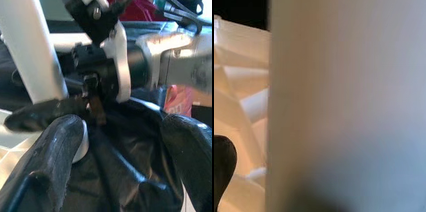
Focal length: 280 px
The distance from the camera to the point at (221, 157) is 7.8 centimetres.
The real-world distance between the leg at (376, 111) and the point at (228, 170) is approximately 5.3 centimetres.
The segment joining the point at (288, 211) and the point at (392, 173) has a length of 2.4 centimetres.
